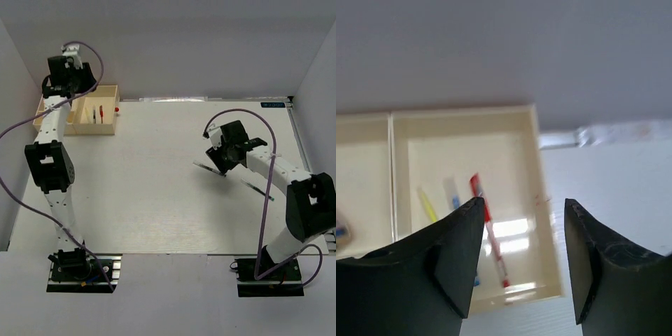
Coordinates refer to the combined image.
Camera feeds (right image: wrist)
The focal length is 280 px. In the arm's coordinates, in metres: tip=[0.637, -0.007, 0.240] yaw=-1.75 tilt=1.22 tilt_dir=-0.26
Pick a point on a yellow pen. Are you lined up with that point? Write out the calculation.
Yellow pen: at (426, 205)
Spot straight below the gripper: (494, 241)
Error right in the image ≈ -0.089 m
Error up in the image ≈ 0.042 m
Image right, in the arm's axes = (cos(yaw), sin(yaw)) = (cos(-1.75), sin(-1.75)) = (-0.178, -0.984)
Image up, in the arm's axes = (-sin(yaw), cos(yaw)) = (0.984, -0.178)
Move = error right · image right + error up · image up = -0.089 · (-0.178, -0.984) + 0.042 · (0.984, -0.178) = (0.057, 0.080) m
Goal = tip + move = (0.637, -0.007) + (0.057, 0.080) = (0.694, 0.073) m
Length of the move = √(0.057² + 0.080²) = 0.098 m
Lined up (within 0.02 m)? 0.098 ≥ 0.02, so no
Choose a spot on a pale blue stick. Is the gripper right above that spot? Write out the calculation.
Pale blue stick: at (450, 192)
Spot straight below the gripper: (494, 241)
Error right in the image ≈ -0.061 m
Error up in the image ≈ 0.061 m
Image right, in the arm's axes = (cos(yaw), sin(yaw)) = (cos(-1.75), sin(-1.75)) = (-0.178, -0.984)
Image up, in the arm's axes = (-sin(yaw), cos(yaw)) = (0.984, -0.178)
Move = error right · image right + error up · image up = -0.061 · (-0.178, -0.984) + 0.061 · (0.984, -0.178) = (0.071, 0.049) m
Goal = tip + move = (0.637, -0.007) + (0.071, 0.049) = (0.708, 0.042) m
Length of the move = √(0.071² + 0.049²) = 0.086 m
Lined up (within 0.02 m)? 0.086 ≥ 0.02, so no
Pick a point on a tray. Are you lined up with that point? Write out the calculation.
Tray: at (464, 112)
Spot straight below the gripper: (494, 241)
Error right in the image ≈ -0.047 m
Error up in the image ≈ 0.143 m
Image right, in the arm's axes = (cos(yaw), sin(yaw)) = (cos(-1.75), sin(-1.75)) = (-0.178, -0.984)
Image up, in the arm's axes = (-sin(yaw), cos(yaw)) = (0.984, -0.178)
Move = error right · image right + error up · image up = -0.047 · (-0.178, -0.984) + 0.143 · (0.984, -0.178) = (0.149, 0.021) m
Goal = tip + move = (0.637, -0.007) + (0.149, 0.021) = (0.786, 0.014) m
Length of the move = √(0.149² + 0.021²) = 0.150 m
Lined up (within 0.02 m)? 0.150 ≥ 0.02, so no
